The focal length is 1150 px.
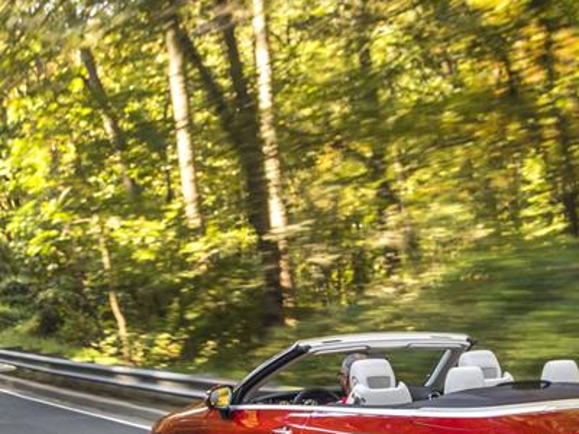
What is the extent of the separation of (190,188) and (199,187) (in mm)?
386

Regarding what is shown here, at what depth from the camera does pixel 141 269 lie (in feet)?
69.6

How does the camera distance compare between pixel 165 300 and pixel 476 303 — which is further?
pixel 165 300

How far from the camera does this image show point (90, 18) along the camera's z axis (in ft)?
48.6

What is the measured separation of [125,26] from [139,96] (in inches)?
335

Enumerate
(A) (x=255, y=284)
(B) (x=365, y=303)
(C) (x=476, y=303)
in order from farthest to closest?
1. (A) (x=255, y=284)
2. (B) (x=365, y=303)
3. (C) (x=476, y=303)

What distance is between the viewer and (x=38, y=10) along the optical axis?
1496 cm

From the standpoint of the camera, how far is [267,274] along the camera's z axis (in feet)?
62.8

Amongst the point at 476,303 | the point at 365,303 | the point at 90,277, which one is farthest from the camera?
the point at 90,277

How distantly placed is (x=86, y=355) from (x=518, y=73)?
1733 centimetres

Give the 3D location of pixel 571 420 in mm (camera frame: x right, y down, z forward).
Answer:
(1173, 845, 4715)

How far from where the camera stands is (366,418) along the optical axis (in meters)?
5.34

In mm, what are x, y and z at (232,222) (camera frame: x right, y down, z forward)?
(-997, 99, 20154)

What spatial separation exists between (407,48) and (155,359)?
35.1 ft

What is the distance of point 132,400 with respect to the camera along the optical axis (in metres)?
18.3

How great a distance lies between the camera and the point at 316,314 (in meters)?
17.9

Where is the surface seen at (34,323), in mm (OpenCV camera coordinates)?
(-8645, 3609, 38797)

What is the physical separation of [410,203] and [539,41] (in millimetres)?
2904

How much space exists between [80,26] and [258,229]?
16.3ft

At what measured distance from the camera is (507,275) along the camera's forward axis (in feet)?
41.6

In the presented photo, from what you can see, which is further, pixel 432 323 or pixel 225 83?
pixel 225 83

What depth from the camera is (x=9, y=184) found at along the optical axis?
24798mm

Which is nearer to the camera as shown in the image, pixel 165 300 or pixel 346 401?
pixel 346 401
